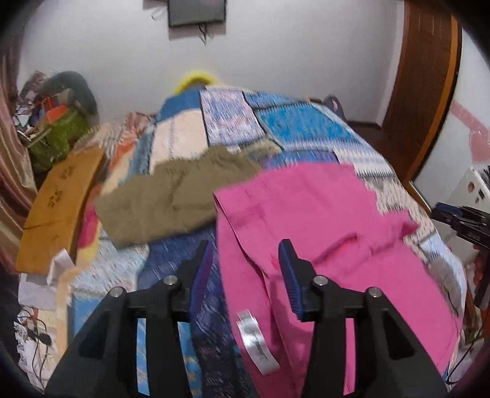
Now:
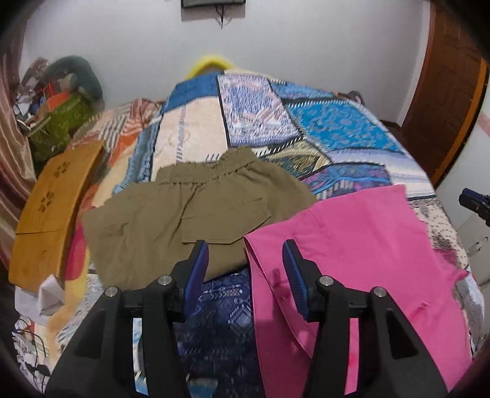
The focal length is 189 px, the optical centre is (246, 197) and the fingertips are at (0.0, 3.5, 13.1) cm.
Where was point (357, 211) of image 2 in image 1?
[299, 179]
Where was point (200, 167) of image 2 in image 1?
[186, 161]
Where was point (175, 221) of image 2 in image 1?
[168, 197]
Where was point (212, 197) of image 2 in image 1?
[194, 180]
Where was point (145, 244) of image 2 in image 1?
[146, 212]
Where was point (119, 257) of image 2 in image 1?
[127, 222]
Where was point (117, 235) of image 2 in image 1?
[124, 210]
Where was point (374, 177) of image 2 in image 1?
[321, 158]
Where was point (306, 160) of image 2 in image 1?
[265, 150]
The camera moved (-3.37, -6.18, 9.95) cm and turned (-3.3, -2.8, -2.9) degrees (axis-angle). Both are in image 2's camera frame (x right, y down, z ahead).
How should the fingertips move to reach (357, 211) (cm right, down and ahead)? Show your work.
Match in image 1: (299, 179)
Lens distortion: too large to triangulate
Depth by eye ≈ 21.0 cm
Right of the camera ≈ 14.3 cm
Down from the camera ≈ 1.8 cm
Offset = (right, down, depth) - fingertips = (14.3, 1.8, 21.0) - (0.0, 3.5, 13.1) = (14.3, -1.7, 7.9) cm
If I closed now, would that point be between the fingertips? no
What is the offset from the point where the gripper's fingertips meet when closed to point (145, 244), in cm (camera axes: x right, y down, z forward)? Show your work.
Match in image 1: (146, 212)
Lens distortion: too large to triangulate
Depth by eye ≈ 21.5 cm
Right of the camera ≈ -13.2 cm
Down from the camera ≈ 6.2 cm
Offset = (right, down, depth) - fingertips = (-13.2, 6.2, 21.5) - (0.0, 3.5, 13.1) = (-13.2, 2.7, 8.4) cm
If I closed now, would that point be between the fingertips? no
